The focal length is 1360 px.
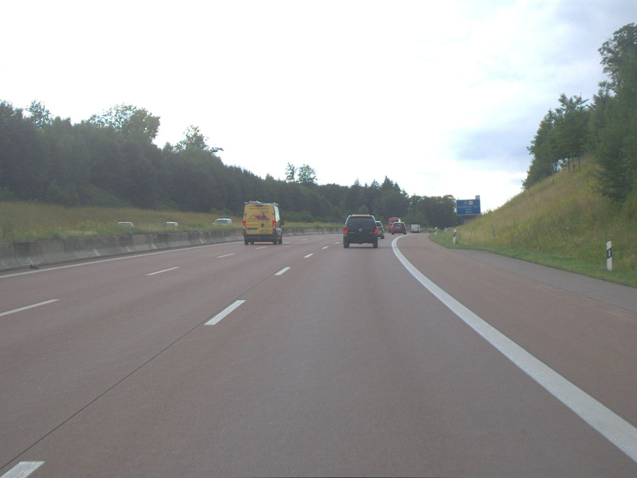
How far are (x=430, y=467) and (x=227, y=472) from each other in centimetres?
125

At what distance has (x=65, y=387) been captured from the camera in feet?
40.0

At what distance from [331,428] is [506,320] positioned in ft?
35.1

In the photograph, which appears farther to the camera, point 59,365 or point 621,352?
point 621,352

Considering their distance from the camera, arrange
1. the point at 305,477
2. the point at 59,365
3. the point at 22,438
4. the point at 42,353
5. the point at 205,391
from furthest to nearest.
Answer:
the point at 42,353 → the point at 59,365 → the point at 205,391 → the point at 22,438 → the point at 305,477

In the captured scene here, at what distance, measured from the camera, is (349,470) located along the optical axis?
8267mm

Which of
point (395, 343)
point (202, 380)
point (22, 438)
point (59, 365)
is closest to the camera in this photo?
point (22, 438)

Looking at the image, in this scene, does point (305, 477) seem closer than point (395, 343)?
Yes

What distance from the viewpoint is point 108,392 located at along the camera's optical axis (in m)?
11.9

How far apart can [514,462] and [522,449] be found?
478mm

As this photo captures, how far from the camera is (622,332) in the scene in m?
18.4

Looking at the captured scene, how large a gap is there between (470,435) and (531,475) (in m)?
1.46

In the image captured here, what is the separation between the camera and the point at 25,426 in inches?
392

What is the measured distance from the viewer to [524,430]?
391 inches

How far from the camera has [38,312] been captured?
2177cm

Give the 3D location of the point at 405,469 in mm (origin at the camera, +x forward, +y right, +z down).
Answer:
(8327, 532, 1396)

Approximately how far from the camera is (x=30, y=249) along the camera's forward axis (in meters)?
42.5

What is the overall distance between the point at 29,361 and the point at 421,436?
621 cm

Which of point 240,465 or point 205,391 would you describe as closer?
point 240,465

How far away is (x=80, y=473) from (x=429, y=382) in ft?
16.8

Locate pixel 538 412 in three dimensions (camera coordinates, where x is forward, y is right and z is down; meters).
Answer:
(10.75, 1.73, 1.36)

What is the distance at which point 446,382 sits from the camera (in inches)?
503

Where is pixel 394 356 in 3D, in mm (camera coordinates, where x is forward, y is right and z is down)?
(15147, 843, 1294)
